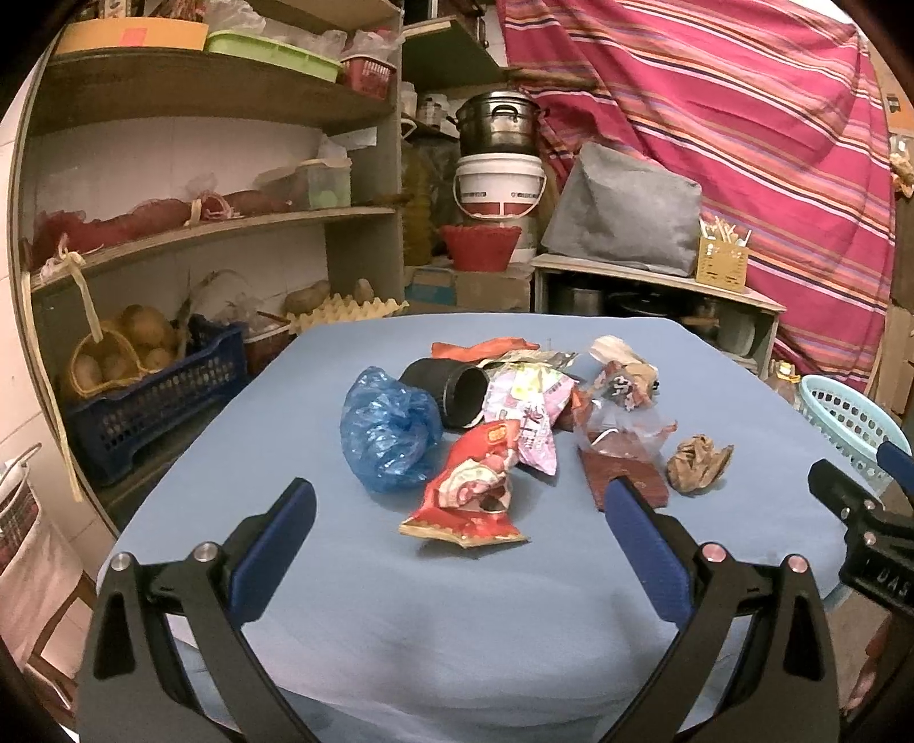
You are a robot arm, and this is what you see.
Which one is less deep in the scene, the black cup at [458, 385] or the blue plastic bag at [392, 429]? The blue plastic bag.
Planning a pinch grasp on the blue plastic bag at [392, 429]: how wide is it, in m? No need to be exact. 0.07m.
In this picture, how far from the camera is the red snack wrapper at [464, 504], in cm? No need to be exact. 19cm.
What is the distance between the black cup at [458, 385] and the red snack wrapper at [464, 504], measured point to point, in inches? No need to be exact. 5in.
